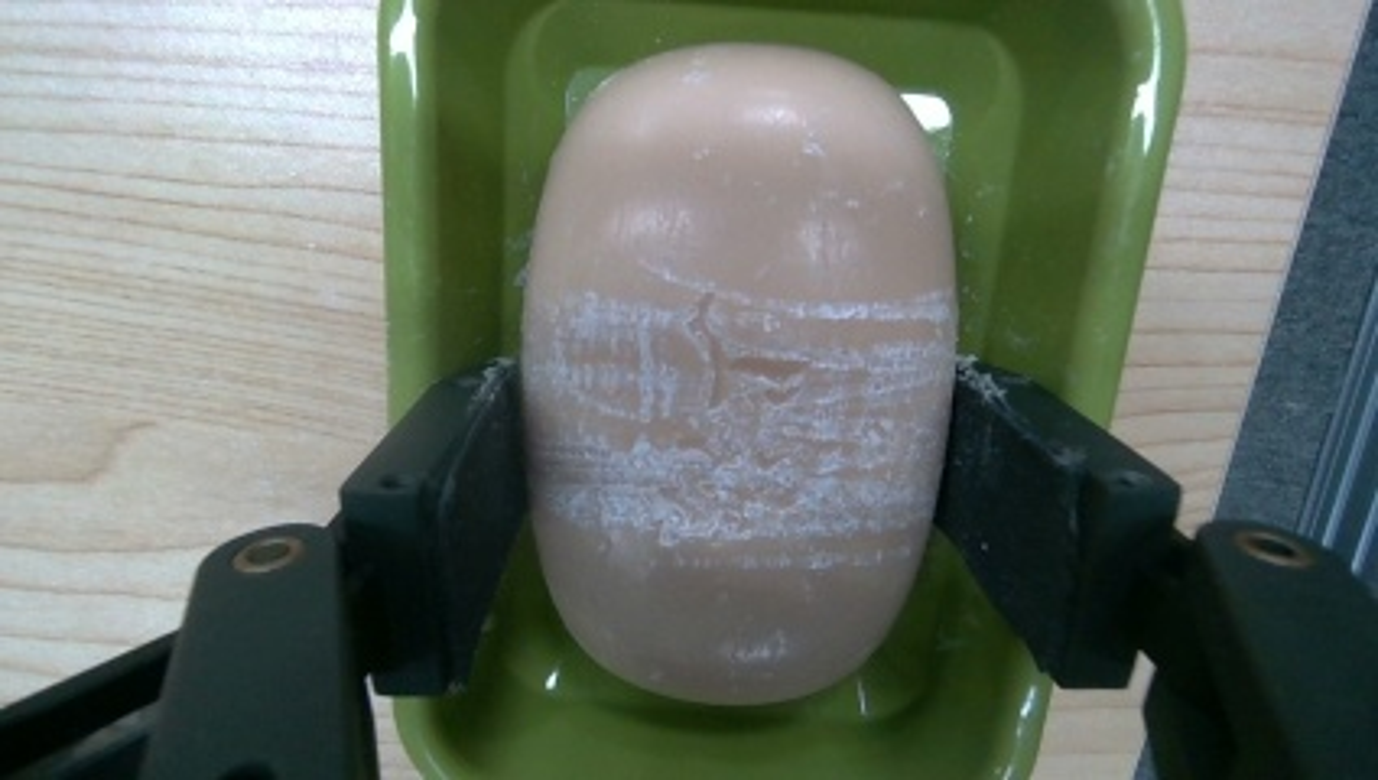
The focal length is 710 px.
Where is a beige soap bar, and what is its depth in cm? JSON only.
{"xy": [739, 316], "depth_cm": 7.2}
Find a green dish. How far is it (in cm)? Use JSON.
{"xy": [1041, 82], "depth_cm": 10.3}
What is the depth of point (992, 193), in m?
0.10
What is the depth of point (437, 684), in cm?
7.0
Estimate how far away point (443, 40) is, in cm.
9.4
